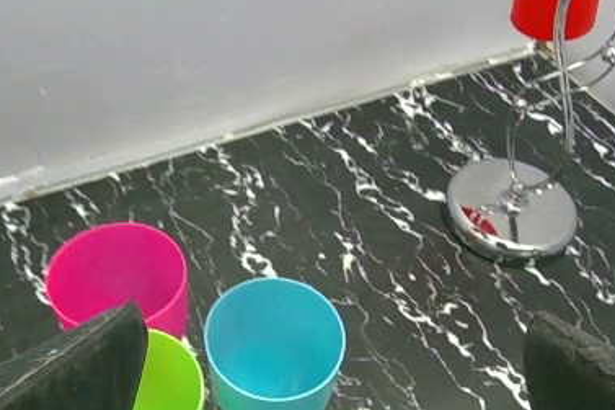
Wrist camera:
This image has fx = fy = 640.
If I'm looking into the lens and want the pink cup near column 110, row 267 moved next to the blue cup near column 276, row 340, do I move it to my left or right?
A. right
B. left
=> B
If the image were rotated 180 degrees in its own plane, which side of the pink cup near column 110, row 267 would the blue cup near column 276, row 340 be on, left or right?
A. left
B. right
=> A
